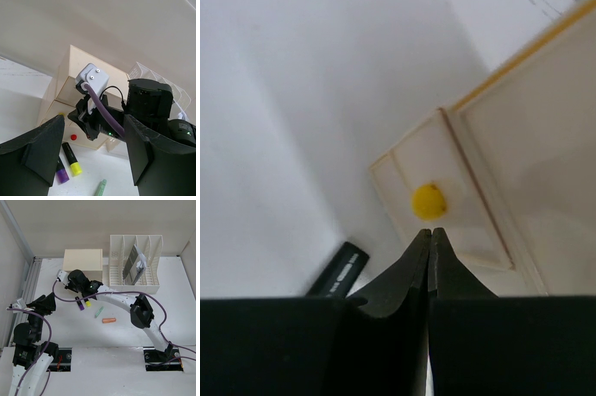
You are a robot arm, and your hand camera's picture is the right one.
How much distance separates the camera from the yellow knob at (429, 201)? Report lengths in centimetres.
17 centimetres
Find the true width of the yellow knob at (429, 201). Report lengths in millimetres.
17 millimetres
